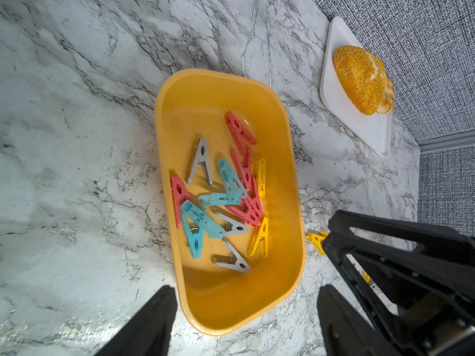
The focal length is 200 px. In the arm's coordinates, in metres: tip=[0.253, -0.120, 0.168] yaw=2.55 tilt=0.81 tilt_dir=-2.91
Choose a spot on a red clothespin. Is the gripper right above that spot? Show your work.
Red clothespin: at (238, 130)
Where the gripper would land: (180, 253)
Error right in the image ≈ 0.094 m
Error up in the image ≈ 0.132 m
Image right, in the arm's axes = (cos(yaw), sin(yaw)) = (cos(2.55), sin(2.55)) = (-0.830, 0.558)
Image up, in the arm's axes = (-sin(yaw), cos(yaw)) = (-0.558, -0.830)
Move = error right × image right + error up × image up = 0.094 × (-0.830, 0.558) + 0.132 × (-0.558, -0.830) = (-0.152, -0.057) m
Target = tip + move = (0.253, -0.120) + (-0.152, -0.057) = (0.101, -0.177) m
Length of the move = √((-0.152)² + (-0.057)²) = 0.162 m
Lined up (within 0.02 m)? 0.162 ≥ 0.02, so no
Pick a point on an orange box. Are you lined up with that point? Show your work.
Orange box: at (226, 297)
Where the gripper would land: (180, 253)
Error right in the image ≈ 0.069 m
Error up in the image ≈ -0.065 m
Image right, in the arm's axes = (cos(yaw), sin(yaw)) = (cos(2.55), sin(2.55)) = (-0.830, 0.558)
Image up, in the arm's axes = (-sin(yaw), cos(yaw)) = (-0.558, -0.830)
Move = error right × image right + error up × image up = 0.069 × (-0.830, 0.558) + (-0.065) × (-0.558, -0.830) = (-0.021, 0.092) m
Target = tip + move = (0.253, -0.120) + (-0.021, 0.092) = (0.232, -0.028) m
Length of the move = √((-0.021)² + 0.092²) = 0.094 m
Lined up (within 0.02 m)? 0.094 ≥ 0.02, so no
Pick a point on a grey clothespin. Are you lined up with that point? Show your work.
Grey clothespin: at (200, 161)
Where the gripper would land: (180, 253)
Error right in the image ≈ 0.042 m
Error up in the image ≈ 0.087 m
Image right, in the arm's axes = (cos(yaw), sin(yaw)) = (cos(2.55), sin(2.55)) = (-0.830, 0.558)
Image up, in the arm's axes = (-sin(yaw), cos(yaw)) = (-0.558, -0.830)
Move = error right × image right + error up × image up = 0.042 × (-0.830, 0.558) + 0.087 × (-0.558, -0.830) = (-0.083, -0.049) m
Target = tip + move = (0.253, -0.120) + (-0.083, -0.049) = (0.170, -0.169) m
Length of the move = √((-0.083)² + (-0.049)²) = 0.096 m
Lined up (within 0.02 m)? 0.096 ≥ 0.02, so no
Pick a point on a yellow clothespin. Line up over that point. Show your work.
Yellow clothespin: at (260, 239)
Where the gripper would land: (180, 253)
Error right in the image ≈ 0.135 m
Error up in the image ≈ -0.011 m (as if seen from straight overhead; perspective puts the point's pixel above the landing spot)
Image right, in the arm's axes = (cos(yaw), sin(yaw)) = (cos(2.55), sin(2.55)) = (-0.830, 0.558)
Image up, in the arm's axes = (-sin(yaw), cos(yaw)) = (-0.558, -0.830)
Move = error right × image right + error up × image up = 0.135 × (-0.830, 0.558) + (-0.011) × (-0.558, -0.830) = (-0.106, 0.084) m
Target = tip + move = (0.253, -0.120) + (-0.106, 0.084) = (0.147, -0.036) m
Length of the move = √((-0.106)² + 0.084²) = 0.135 m
Lined up to begin with (within 0.02 m)? 0.135 ≥ 0.02, so no
